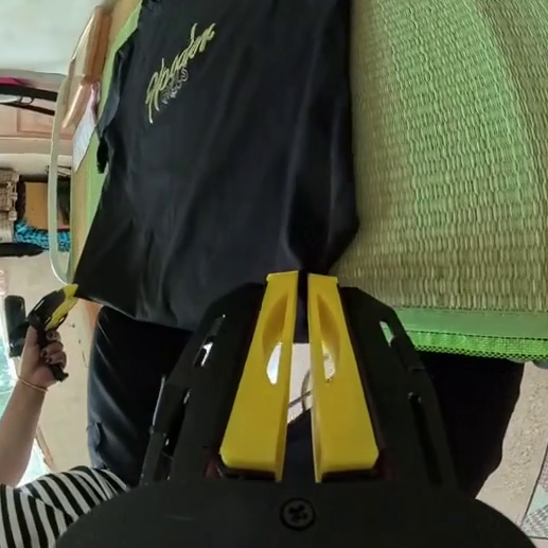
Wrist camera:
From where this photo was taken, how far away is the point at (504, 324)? 13.0 cm
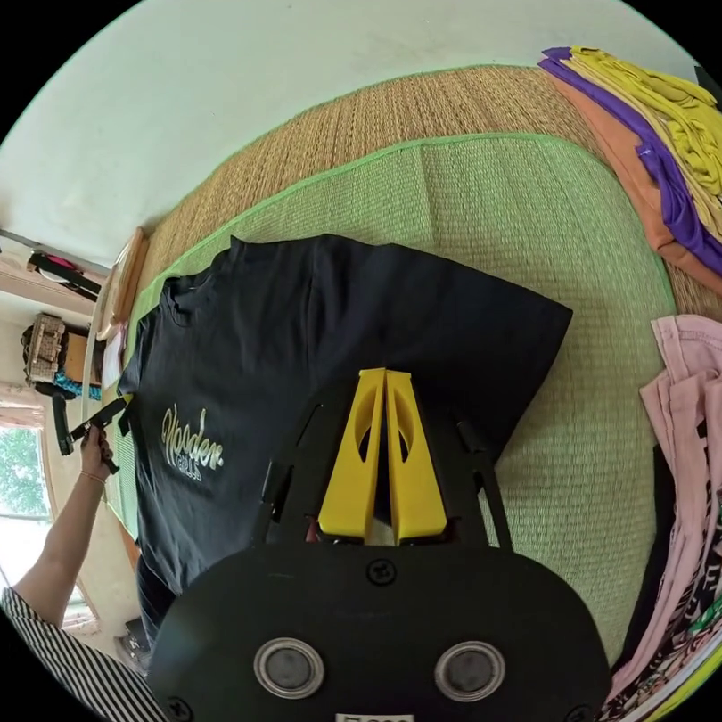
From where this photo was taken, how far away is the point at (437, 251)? 22.6 cm
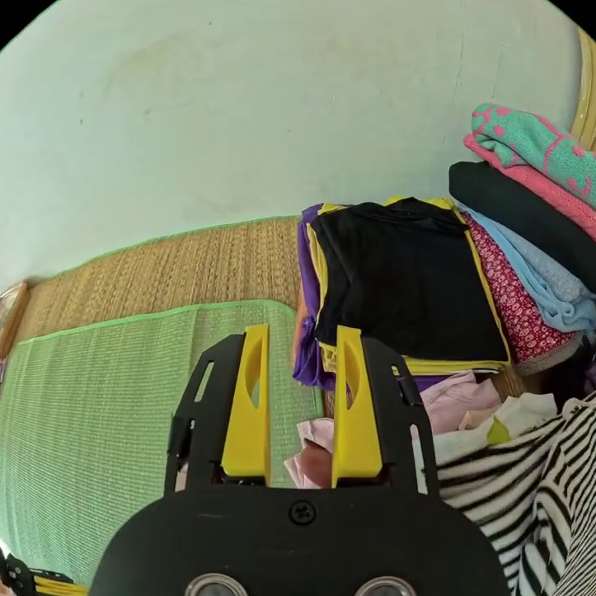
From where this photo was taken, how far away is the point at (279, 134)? 49.1 cm
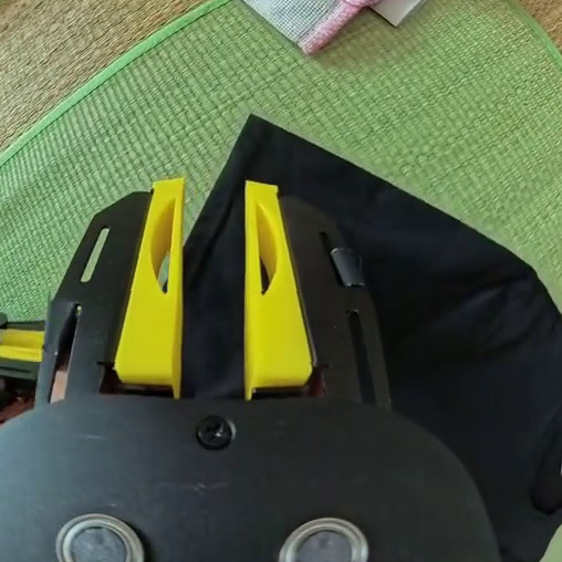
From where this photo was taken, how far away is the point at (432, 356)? 26.9 cm
